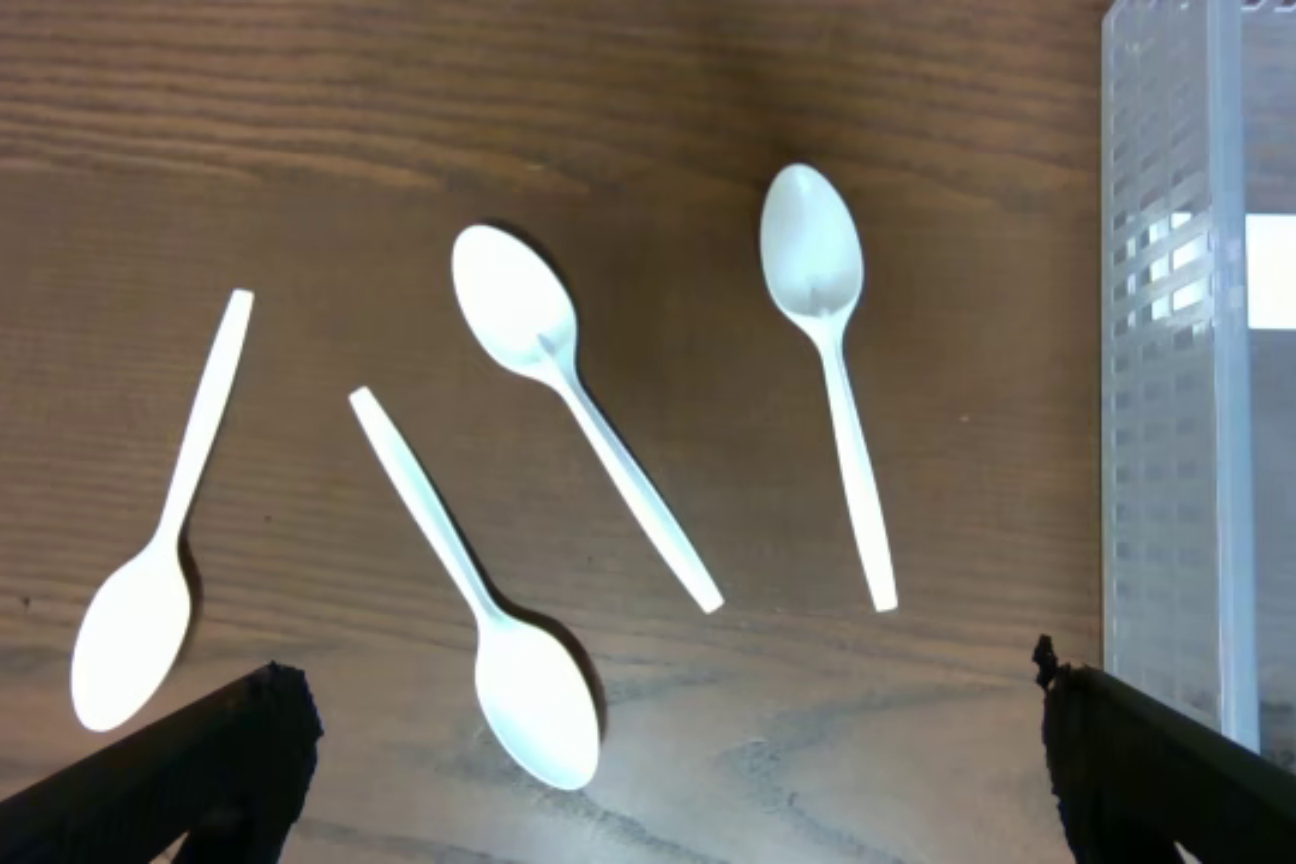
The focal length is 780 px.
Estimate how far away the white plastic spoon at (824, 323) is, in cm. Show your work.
Physical size ~ 17.0 cm
Opposite edges: (793, 167), (882, 609)
Apparent size = sqrt((882 - 793)**2 + (609 - 167)**2) = 451 px
Distance = focal length * physical size / apparent size = 780 * 17.0 / 451 = 29.4 cm
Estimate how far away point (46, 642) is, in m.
0.297
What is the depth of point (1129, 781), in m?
0.078
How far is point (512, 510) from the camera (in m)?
0.298
